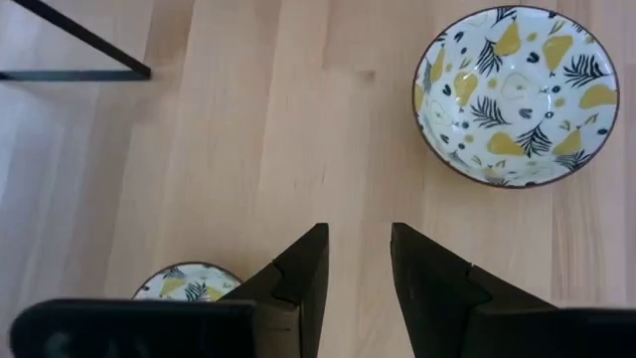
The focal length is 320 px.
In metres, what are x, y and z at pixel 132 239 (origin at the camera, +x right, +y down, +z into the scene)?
(-0.181, 0.055, 0.307)

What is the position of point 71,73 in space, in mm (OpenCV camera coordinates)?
(-273, -119, 348)

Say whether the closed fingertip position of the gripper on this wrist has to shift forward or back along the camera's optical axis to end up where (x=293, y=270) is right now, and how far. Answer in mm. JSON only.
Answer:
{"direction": "back", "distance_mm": 37}

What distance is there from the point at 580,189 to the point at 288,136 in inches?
9.30

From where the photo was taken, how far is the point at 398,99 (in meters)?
0.278

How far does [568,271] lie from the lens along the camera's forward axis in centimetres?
23.5

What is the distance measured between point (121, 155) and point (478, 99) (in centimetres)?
33.5

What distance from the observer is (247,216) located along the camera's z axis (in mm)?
289

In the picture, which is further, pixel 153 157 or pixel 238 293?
pixel 153 157

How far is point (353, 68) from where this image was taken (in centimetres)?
28.8

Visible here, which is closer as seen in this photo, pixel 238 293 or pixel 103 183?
pixel 238 293

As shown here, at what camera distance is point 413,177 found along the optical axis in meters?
0.266

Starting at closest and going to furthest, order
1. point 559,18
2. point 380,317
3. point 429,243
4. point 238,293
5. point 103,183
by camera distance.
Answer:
1. point 238,293
2. point 429,243
3. point 559,18
4. point 380,317
5. point 103,183

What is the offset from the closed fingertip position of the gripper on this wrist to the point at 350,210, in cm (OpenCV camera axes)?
(1.5, 0.5, 16.3)

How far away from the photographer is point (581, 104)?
0.695ft

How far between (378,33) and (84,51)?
0.316 meters

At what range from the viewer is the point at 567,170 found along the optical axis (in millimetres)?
193

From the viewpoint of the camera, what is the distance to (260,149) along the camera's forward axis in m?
0.295

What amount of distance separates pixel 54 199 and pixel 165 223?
134 mm

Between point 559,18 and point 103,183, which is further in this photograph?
point 103,183

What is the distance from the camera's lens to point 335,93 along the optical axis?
0.947ft

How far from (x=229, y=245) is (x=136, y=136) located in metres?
0.149

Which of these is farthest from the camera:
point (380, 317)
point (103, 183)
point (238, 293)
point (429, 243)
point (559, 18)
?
point (103, 183)

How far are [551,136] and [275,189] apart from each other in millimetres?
216

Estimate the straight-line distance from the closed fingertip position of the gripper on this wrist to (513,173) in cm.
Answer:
16.2

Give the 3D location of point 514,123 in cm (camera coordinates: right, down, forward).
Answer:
(14.8, -4.5, 24.4)

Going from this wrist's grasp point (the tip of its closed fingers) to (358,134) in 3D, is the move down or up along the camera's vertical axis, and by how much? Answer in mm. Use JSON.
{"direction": "up", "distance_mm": 60}
